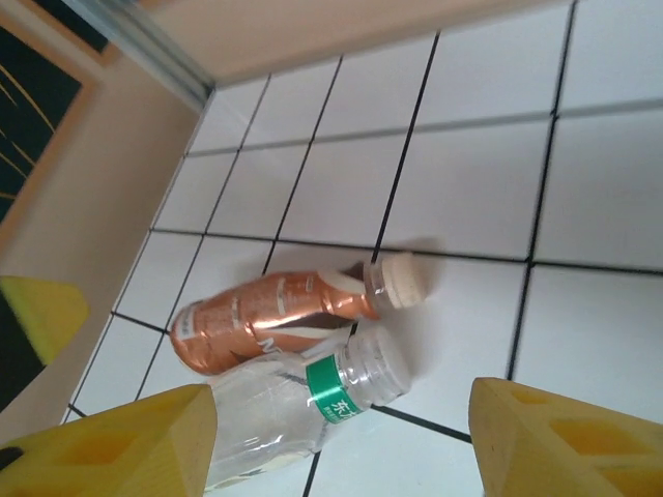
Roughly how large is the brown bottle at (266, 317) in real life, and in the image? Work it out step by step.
Physical size ≈ 16.3 cm
Edges: (171, 343), (420, 277)
Size in pixels = sqrt((420 - 171)^2 + (343 - 277)^2) = 258 px
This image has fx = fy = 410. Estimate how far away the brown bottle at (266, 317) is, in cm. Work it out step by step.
Depth = focal length * physical size / size in pixels = 410 * 16.3 / 258 = 25.9 cm
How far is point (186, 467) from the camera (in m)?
0.078
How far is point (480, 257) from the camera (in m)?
0.245
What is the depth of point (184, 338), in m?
0.261
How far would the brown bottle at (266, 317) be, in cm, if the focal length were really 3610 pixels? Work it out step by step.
Depth = focal length * physical size / size in pixels = 3610 * 16.3 / 258 = 228.1 cm
